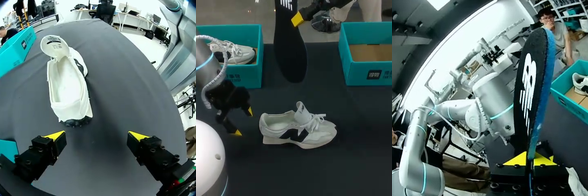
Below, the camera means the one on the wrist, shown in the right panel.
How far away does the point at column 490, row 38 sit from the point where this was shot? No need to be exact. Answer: roughly 4.2 metres
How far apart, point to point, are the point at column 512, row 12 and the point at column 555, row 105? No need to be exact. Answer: roughly 4.7 metres
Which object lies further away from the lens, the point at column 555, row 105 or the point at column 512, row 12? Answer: the point at column 512, row 12
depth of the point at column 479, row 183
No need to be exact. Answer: roughly 1.3 metres
